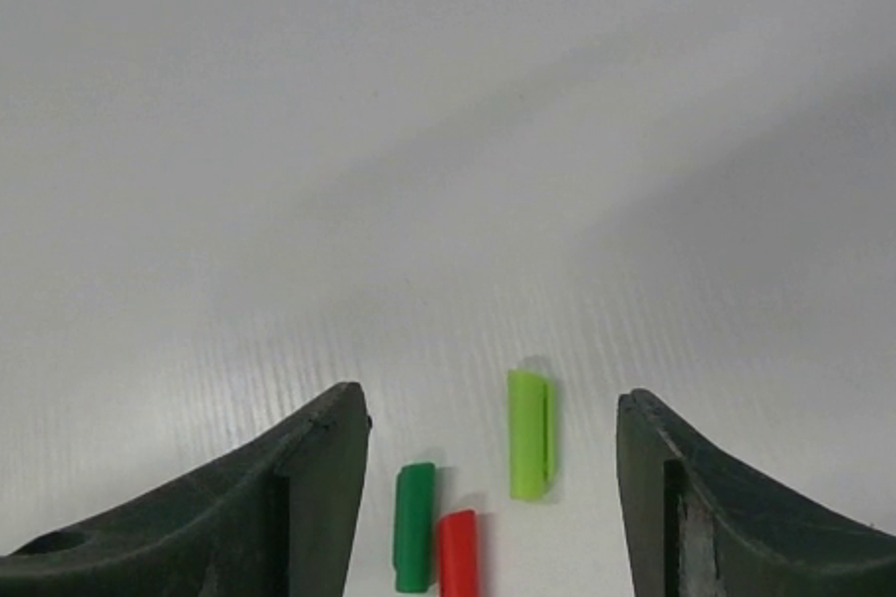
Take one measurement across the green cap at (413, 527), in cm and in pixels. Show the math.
Physical span ≈ 4.1 cm
Edges: (411, 592), (416, 464)
Apparent span = sqrt((416 - 411)^2 + (592 - 464)^2) = 128 px
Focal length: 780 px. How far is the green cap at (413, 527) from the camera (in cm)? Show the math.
Distance from the camera = focal length * physical span / apparent span = 780 * 4.1 / 128 = 25.0 cm
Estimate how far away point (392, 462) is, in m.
0.268
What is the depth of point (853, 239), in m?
0.243
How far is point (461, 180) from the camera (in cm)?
28.7
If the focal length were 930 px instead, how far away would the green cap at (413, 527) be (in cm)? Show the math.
Distance from the camera = focal length * physical span / apparent span = 930 * 4.1 / 128 = 29.8 cm
